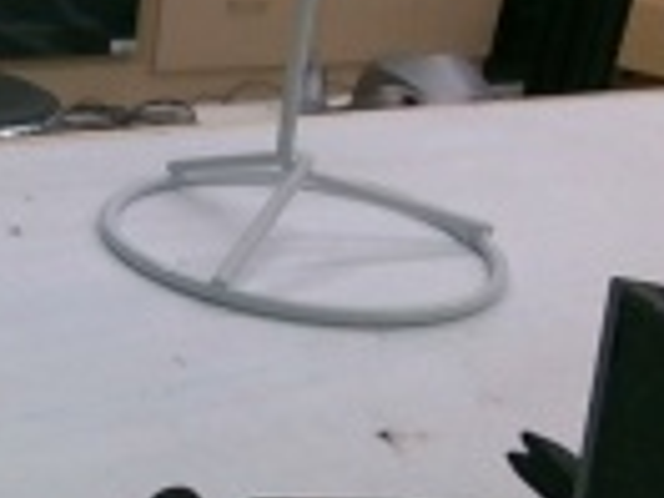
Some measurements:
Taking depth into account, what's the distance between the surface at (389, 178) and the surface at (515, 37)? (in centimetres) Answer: Roughly 332.3 cm
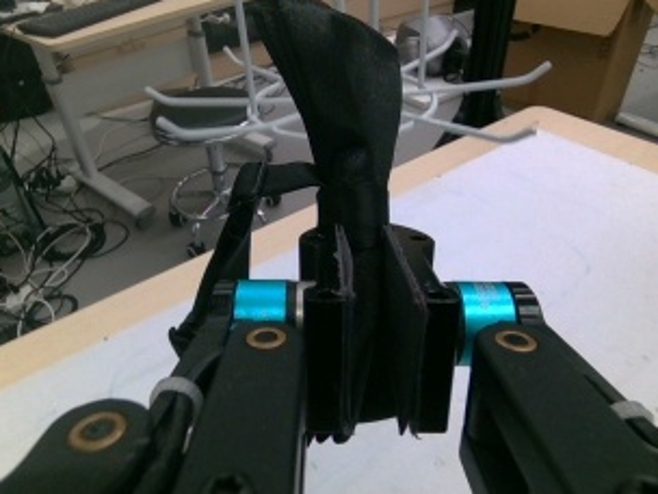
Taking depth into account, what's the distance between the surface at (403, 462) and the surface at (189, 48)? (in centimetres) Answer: Roughly 188.6 cm
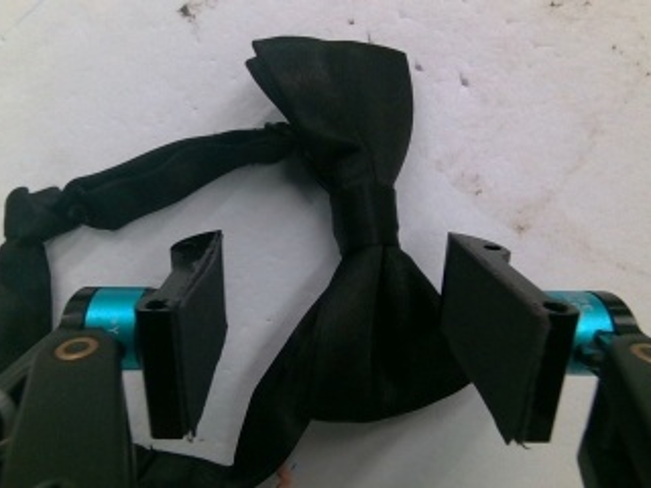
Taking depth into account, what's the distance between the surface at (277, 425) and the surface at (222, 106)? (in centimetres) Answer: Roughly 9.2 cm
